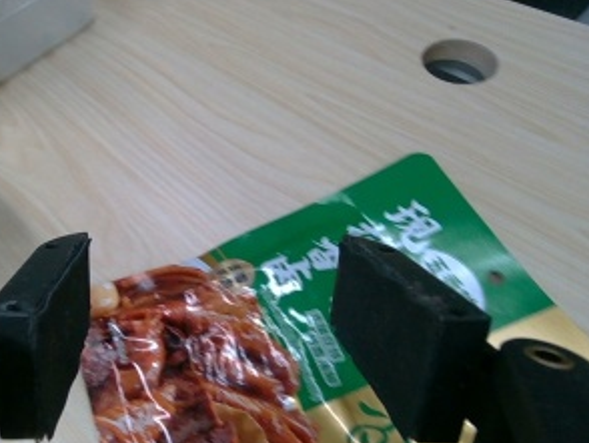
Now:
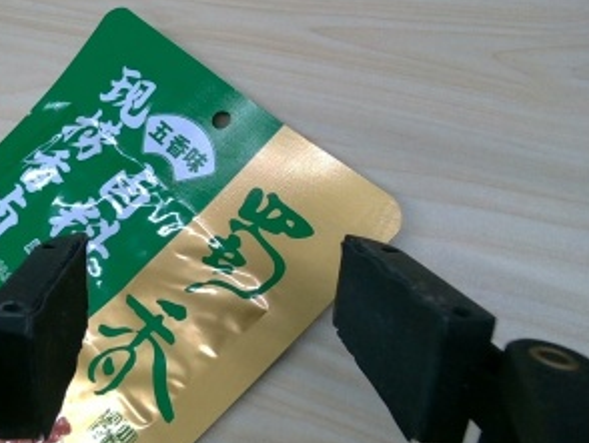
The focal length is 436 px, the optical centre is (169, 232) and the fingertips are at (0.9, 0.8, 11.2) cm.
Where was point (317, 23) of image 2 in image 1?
[585, 226]
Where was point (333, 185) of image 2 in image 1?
out of view
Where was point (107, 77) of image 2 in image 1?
[395, 201]
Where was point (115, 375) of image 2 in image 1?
out of view
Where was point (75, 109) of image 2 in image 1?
[359, 214]
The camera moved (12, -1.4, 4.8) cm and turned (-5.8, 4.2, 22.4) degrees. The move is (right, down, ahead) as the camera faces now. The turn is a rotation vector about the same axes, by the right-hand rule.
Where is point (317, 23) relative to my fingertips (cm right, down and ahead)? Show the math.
Match in image 1: (585, 226)
Lens distortion: small
Without the rotation = (585, 226) rotated by (5.8, -4.2, -22.4) degrees = (498, 38)
Disparity in x = 498 - 317 = 181 px
Pixels from centre = 498 - 169 = 329 px
Depth = (focal length · move right - pixels from centre · move ahead) / disparity = (436 · 12 - 329 · 4.8) / 181 = (5232 - 1579.2) / 181 = 3652.8 / 181 = 20.2 cm
Right of the camera = (x - centre x) · depth / focal length = (317 - 169) · 20.2 / 436 = 6.9 cm
Down from the camera = (y - centre y) · depth / focal length = (23 - 232) · 20.2 / 436 = -9.7 cm
Offset = (right, down, depth) - fingertips = (6.9, -9.7, 20.2) - (0.9, 0.8, 11.2) = (6.0, -10.5, 9.0) cm
Is that point where the fingertips would close? no
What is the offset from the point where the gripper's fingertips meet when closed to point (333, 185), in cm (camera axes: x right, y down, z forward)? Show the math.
Match in image 1: out of view, so can't triangulate
Estimated depth ≈ 16.1 cm
Right of the camera = (x - centre x) · depth / focal length = (333 - 169) · 16.1 / 436 = 6.1 cm
Down from the camera = (y - centre y) · depth / focal length = (185 - 232) · 16.1 / 436 = -1.7 cm
Offset = (right, down, depth) - fingertips = (6.1, -1.7, 16.1) - (0.9, 0.8, 11.2) = (5.2, -2.5, 4.9) cm
Is that point where the fingertips would close? no
